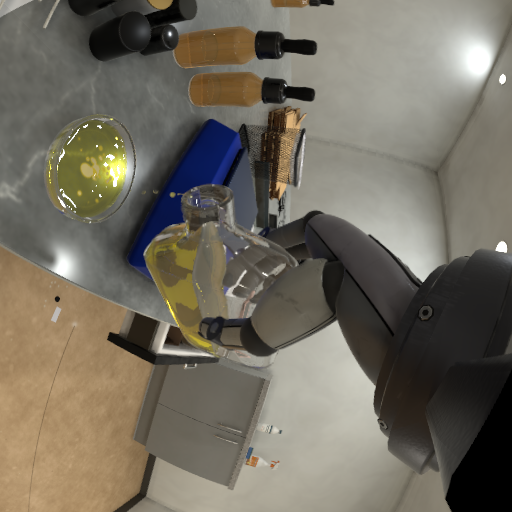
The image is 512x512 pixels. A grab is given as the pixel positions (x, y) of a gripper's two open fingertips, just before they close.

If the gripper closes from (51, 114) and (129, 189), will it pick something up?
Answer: Yes

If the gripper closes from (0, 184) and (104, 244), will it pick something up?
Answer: No

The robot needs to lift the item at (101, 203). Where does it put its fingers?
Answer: [[84, 237], [97, 98]]

